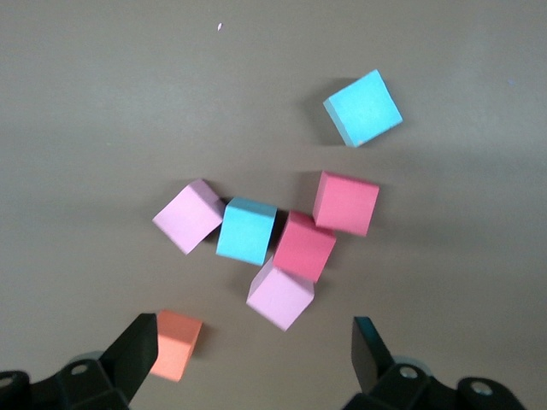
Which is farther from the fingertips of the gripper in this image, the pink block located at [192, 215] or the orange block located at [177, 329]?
The orange block.
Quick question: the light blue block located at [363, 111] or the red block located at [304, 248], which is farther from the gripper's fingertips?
The light blue block.
